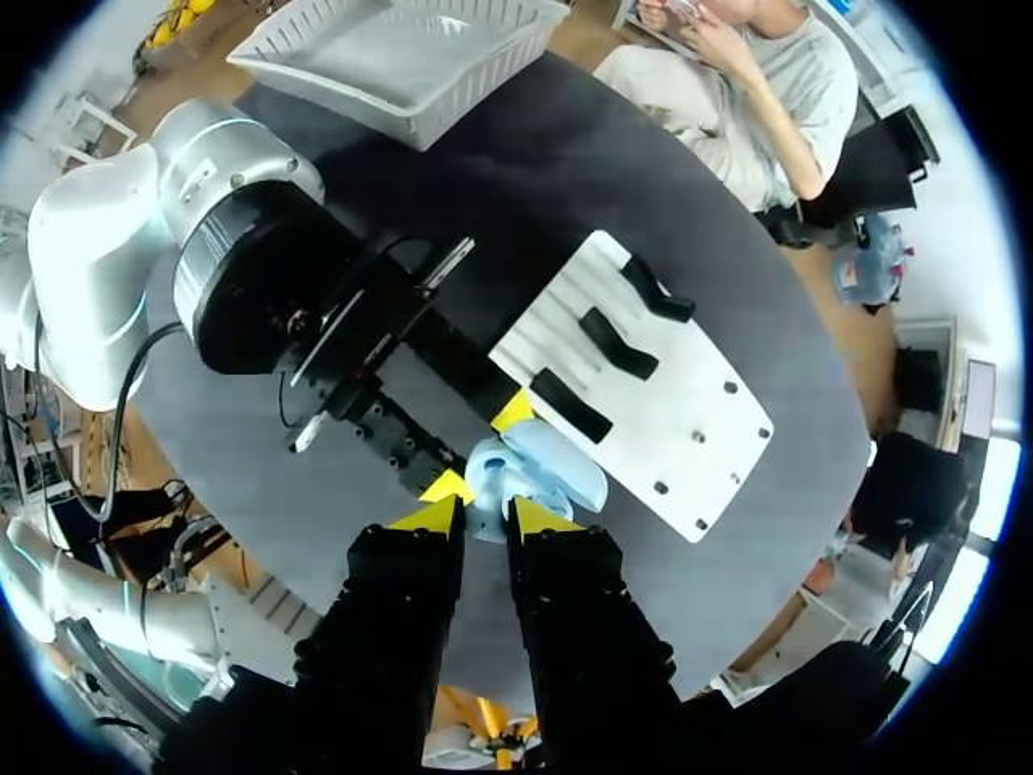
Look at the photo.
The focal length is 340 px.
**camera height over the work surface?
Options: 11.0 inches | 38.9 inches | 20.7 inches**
11.0 inches

